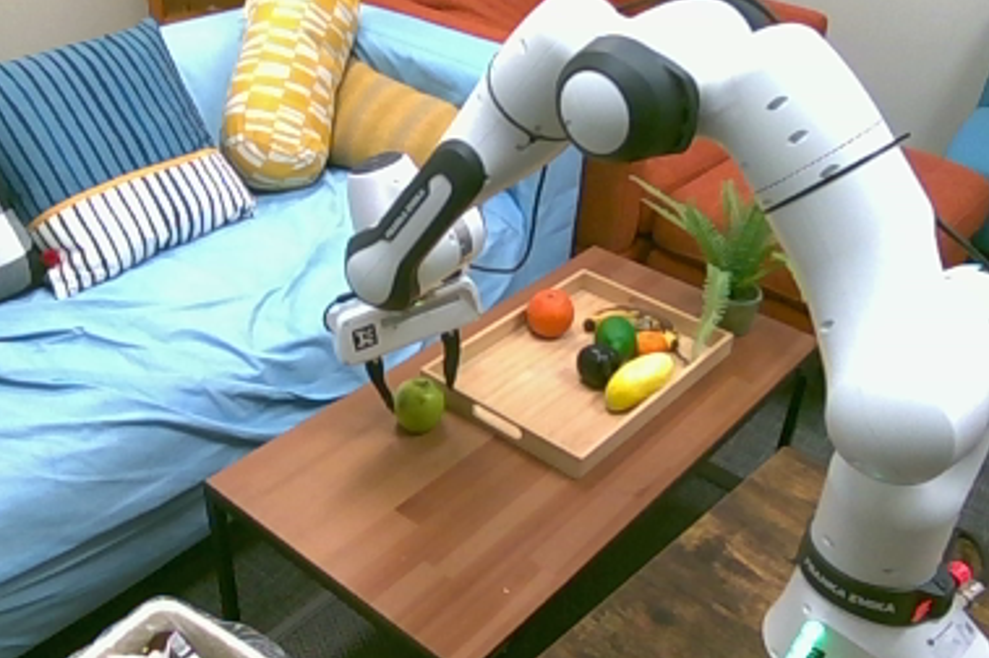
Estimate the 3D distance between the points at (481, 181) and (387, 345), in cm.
37.4
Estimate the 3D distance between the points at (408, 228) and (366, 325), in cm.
25.9
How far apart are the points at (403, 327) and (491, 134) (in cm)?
39.1
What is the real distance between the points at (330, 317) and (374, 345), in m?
0.070
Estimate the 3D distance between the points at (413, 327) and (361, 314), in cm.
7.7
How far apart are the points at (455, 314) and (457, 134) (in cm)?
37.7
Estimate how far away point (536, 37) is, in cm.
92.4
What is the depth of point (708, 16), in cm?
84.8
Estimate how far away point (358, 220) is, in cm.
123.7
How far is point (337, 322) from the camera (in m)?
1.301
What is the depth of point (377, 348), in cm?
133.4
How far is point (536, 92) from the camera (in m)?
0.943
